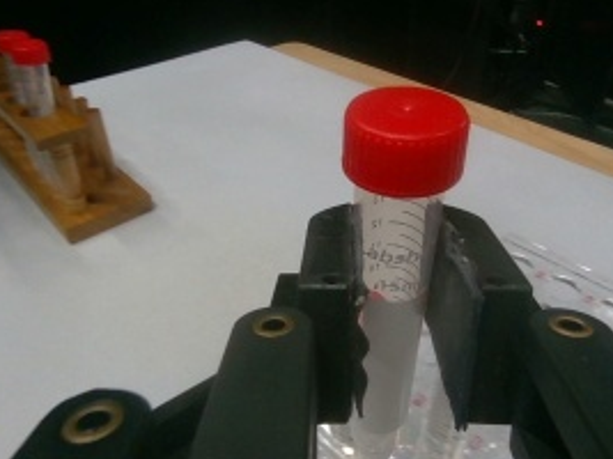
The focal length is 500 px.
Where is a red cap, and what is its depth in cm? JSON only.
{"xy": [407, 122], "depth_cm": 6.5}
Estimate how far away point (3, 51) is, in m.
0.334
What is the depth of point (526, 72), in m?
2.023
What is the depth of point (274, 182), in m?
0.436
